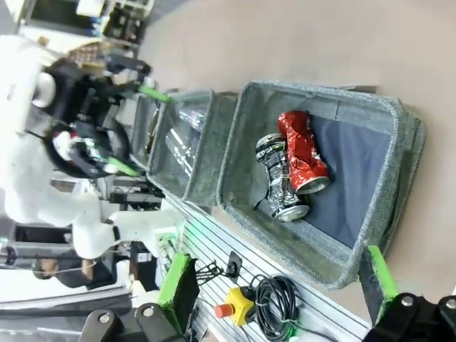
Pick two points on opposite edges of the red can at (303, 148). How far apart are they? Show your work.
Real span ≈ 12.7 cm
Endpoints: (295, 110), (313, 193)
Apparent span = √((313 − 295)² + (193 − 110)²) = 85 px
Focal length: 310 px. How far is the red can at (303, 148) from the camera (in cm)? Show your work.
Distance = focal length × real span / apparent span = 310 × 12.7 / 85 = 46.3 cm
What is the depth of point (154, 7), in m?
4.455
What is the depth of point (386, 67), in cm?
38.0
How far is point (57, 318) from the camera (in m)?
2.823
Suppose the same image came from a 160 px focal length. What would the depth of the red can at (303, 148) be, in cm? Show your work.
Distance = focal length × real span / apparent span = 160 × 12.7 / 85 = 23.9 cm
